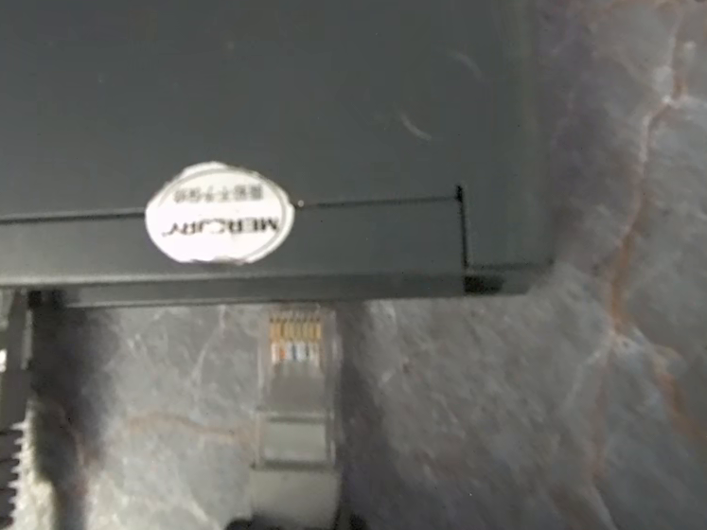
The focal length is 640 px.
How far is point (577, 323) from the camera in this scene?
104mm

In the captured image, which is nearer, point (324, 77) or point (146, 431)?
point (324, 77)

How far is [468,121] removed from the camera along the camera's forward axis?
84 millimetres

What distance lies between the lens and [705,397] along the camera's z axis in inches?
4.06

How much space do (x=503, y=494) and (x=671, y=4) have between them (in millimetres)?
77

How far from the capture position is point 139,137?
8.7 cm

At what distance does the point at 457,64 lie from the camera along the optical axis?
8.4 centimetres

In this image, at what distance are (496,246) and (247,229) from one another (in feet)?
0.11

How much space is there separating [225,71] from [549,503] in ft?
0.25

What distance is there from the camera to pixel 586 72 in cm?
10.5

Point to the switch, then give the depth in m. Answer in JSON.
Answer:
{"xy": [39, 41], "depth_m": 0.088}

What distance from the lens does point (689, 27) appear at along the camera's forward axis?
104 mm

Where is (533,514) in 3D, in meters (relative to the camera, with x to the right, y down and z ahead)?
(0.026, 0.034, 0.104)

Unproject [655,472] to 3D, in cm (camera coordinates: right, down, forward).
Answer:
(4.4, 2.8, 10.3)

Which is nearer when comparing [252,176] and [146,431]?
[252,176]

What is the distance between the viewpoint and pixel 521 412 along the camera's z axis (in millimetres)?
105
